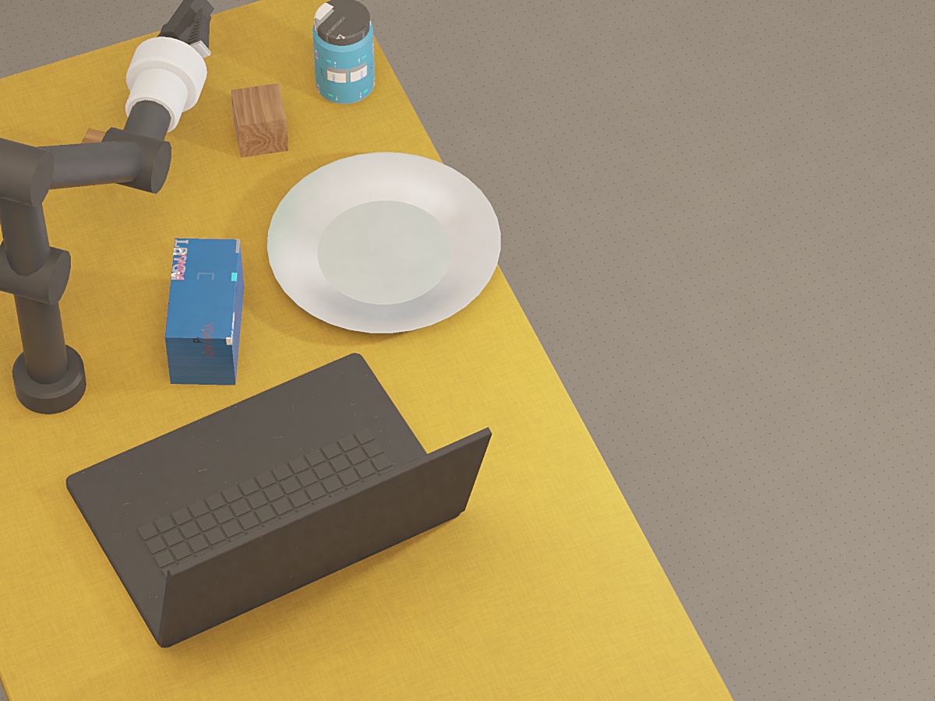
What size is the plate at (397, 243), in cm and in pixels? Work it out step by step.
Physical size: about 25.0 cm
Opposite edges: (267, 243), (500, 243)
Apparent size = 500 - 267 = 233 px
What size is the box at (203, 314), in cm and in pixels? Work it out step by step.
Physical size: about 15.4 cm
Opposite edges: (198, 384), (210, 239)
Apparent size = sqrt((210 - 198)^2 + (384 - 239)^2) = 145 px
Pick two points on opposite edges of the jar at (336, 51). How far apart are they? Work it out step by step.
Physical size: about 6.5 cm
Opposite edges: (314, 53), (373, 50)
Apparent size = sqrt((373 - 314)^2 + (53 - 50)^2) = 59 px
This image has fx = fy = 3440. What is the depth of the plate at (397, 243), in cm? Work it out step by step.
Depth = focal length * physical size / apparent size = 3440 * 25.0 / 233 = 369.1 cm
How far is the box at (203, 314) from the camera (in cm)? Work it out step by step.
Depth = focal length * physical size / apparent size = 3440 * 15.4 / 145 = 365.4 cm
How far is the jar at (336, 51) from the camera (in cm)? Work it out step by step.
Depth = focal length * physical size / apparent size = 3440 * 6.5 / 59 = 379.0 cm
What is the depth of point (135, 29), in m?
4.954
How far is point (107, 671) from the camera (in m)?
3.391
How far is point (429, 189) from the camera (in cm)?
375.2
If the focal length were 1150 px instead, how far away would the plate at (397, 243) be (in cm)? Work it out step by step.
Depth = focal length * physical size / apparent size = 1150 * 25.0 / 233 = 123.4 cm
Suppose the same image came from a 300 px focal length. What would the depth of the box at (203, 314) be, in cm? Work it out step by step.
Depth = focal length * physical size / apparent size = 300 * 15.4 / 145 = 31.9 cm
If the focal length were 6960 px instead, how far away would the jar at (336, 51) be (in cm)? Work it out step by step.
Depth = focal length * physical size / apparent size = 6960 * 6.5 / 59 = 766.8 cm
